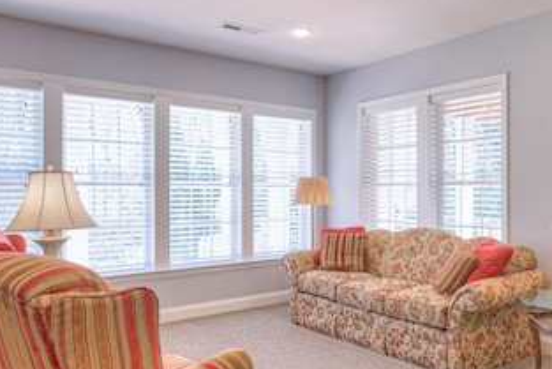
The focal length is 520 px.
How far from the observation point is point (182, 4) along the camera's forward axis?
4.02 metres

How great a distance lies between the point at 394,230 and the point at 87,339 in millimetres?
4183

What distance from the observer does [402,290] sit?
3956 mm

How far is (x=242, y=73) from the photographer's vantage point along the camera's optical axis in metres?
5.64

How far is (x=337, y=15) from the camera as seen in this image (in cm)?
414

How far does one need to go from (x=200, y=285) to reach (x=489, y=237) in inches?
112

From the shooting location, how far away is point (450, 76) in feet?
15.4

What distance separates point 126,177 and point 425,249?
2.83m

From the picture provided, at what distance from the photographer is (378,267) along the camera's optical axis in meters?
4.83

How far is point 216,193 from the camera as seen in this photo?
5.50 m

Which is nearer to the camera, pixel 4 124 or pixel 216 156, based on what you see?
pixel 4 124

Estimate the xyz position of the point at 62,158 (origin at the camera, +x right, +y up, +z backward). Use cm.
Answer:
(-180, 22, -465)

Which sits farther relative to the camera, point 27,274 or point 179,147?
point 179,147

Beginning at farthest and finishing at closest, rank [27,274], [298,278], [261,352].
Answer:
[298,278] > [261,352] > [27,274]

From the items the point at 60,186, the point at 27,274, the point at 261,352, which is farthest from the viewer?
the point at 261,352

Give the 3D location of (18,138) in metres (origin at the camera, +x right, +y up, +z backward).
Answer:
(-2.09, 0.37, -4.51)

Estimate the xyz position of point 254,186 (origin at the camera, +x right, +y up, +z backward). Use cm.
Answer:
(-21, -3, -574)

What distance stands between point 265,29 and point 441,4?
152cm

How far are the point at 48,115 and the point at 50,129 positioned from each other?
0.12 m

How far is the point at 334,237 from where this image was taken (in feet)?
16.3

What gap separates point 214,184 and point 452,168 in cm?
242

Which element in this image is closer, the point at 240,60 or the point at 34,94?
the point at 34,94

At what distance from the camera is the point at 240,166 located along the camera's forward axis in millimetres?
5640
